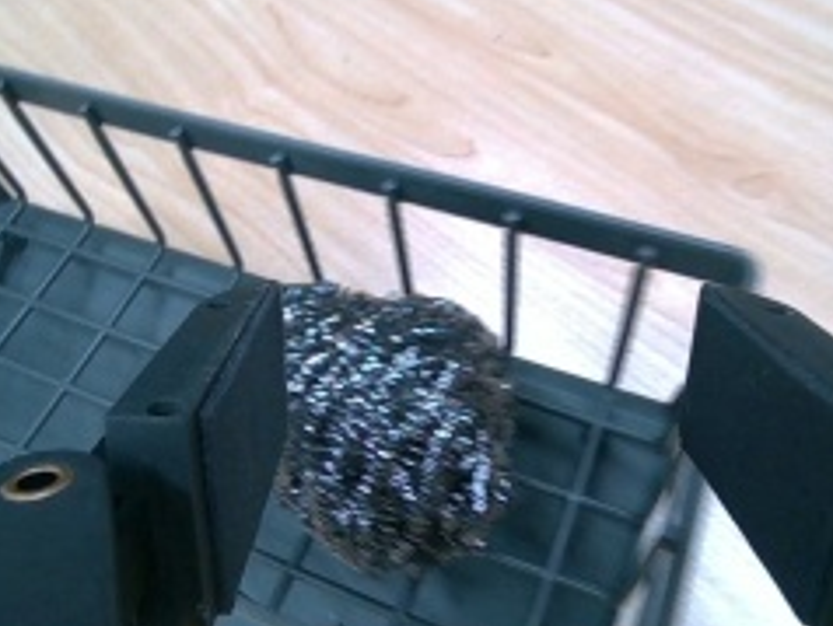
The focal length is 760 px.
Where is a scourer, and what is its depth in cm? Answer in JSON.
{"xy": [393, 421], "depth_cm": 13.3}
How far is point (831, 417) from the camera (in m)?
0.073
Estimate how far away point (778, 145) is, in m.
0.285
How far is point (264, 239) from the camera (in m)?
0.284
